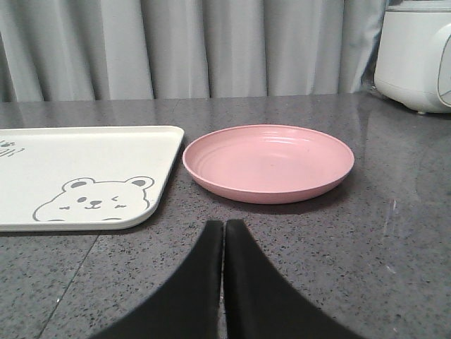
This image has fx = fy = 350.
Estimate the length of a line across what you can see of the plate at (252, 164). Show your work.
Actual size ~ 18.7 cm
Edge pixels: (184, 164), (353, 164)
Size in the image = 353 - 184 = 169 px
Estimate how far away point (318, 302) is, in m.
0.245
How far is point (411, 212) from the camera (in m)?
0.341
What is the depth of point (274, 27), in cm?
74.5
